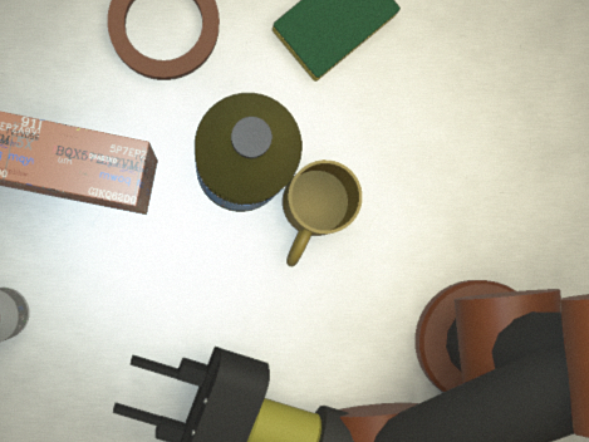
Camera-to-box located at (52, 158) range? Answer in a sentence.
The box located at (52, 158) has a depth from the camera of 106.3 cm.
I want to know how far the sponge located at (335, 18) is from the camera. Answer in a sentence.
Looking through the camera, the sponge located at (335, 18) is about 125.5 cm away.
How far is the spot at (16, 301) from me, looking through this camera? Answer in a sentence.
As far as I can tell, the spot at (16, 301) is 119.5 cm from the camera.
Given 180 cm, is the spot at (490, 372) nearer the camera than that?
Yes.
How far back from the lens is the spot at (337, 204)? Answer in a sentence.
From the lens, the spot at (337, 204) is about 127.8 cm away.
